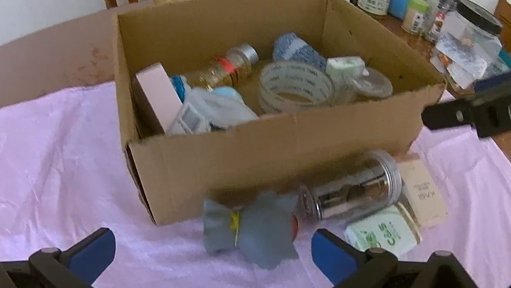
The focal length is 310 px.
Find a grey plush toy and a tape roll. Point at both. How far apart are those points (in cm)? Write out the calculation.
Grey plush toy: at (261, 230), depth: about 21.7 cm
Tape roll: at (282, 79), depth: about 35.3 cm
Difference across the image: about 15.4 cm
Depth difference = 35.3 - 21.7 = 13.6 cm
Distance = sqrt(difference across the image^2 + depth difference^2) = sqrt(15.4^2 + 13.6^2) = 20.5 cm
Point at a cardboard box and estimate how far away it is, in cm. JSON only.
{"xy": [282, 148], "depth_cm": 21.0}
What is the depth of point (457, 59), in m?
0.381
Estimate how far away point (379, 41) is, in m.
0.299
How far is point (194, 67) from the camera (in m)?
0.391
